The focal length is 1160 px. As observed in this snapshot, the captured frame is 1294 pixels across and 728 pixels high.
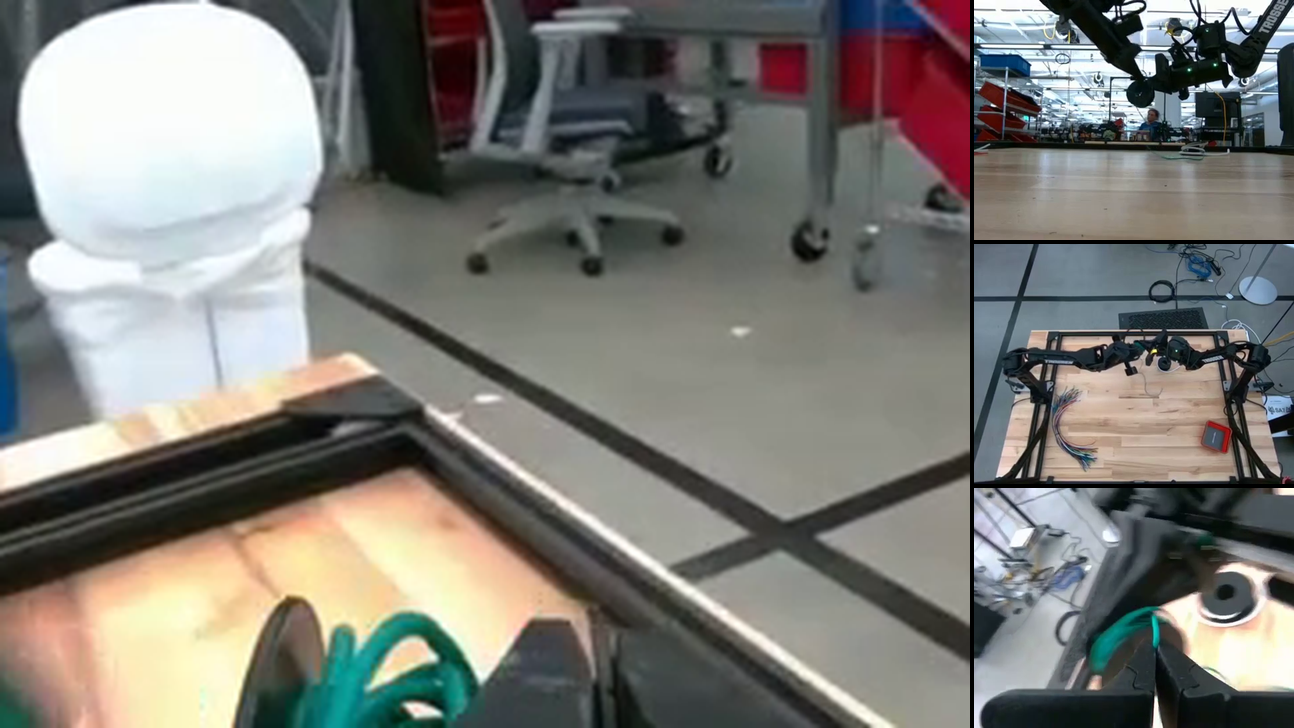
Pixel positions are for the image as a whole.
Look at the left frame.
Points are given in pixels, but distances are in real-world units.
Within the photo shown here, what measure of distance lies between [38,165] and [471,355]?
144.4cm

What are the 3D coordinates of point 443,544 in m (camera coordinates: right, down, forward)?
(-0.018, 0.081, 0.508)

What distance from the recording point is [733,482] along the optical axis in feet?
7.043

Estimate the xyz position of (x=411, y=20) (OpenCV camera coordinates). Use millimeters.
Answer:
(-270, -1267, 4424)

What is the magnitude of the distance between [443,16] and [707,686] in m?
4.601

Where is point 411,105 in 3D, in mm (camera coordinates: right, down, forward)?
(-279, -984, 4555)

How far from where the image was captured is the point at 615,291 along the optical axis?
10.754 feet

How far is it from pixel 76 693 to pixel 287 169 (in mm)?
1411

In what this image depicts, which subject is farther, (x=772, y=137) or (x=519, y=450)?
(x=772, y=137)

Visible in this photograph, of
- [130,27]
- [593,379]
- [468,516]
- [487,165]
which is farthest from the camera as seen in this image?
[487,165]

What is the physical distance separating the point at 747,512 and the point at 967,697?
59.0 centimetres

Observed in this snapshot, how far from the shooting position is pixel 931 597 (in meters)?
1.732

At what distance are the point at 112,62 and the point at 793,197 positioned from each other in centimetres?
280.0

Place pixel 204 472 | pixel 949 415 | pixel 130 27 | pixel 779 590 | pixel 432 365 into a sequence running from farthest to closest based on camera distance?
1. pixel 432 365
2. pixel 949 415
3. pixel 779 590
4. pixel 130 27
5. pixel 204 472

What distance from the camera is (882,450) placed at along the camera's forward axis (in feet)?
7.226

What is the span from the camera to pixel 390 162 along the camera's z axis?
4795 mm

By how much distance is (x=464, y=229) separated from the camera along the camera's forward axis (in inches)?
159.93

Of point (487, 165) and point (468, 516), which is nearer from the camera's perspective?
point (468, 516)

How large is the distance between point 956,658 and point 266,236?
1.205 metres

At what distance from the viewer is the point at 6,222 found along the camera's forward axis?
3.044 m

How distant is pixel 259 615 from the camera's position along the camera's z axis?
0.471 metres

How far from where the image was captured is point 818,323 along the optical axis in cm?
286.9

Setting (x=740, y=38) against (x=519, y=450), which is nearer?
(x=519, y=450)
